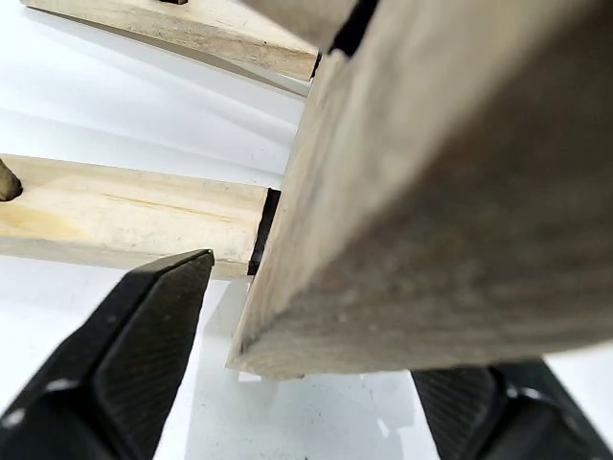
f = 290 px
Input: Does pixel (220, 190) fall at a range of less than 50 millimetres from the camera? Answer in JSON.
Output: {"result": false}
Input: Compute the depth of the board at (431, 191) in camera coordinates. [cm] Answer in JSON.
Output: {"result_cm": 3.6}
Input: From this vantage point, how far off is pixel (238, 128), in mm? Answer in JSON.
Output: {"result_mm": 195}
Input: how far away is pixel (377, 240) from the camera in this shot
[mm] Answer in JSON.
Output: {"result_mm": 43}
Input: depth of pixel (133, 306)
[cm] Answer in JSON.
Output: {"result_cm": 6.0}
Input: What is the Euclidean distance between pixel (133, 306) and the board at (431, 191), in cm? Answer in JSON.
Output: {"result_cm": 6.0}
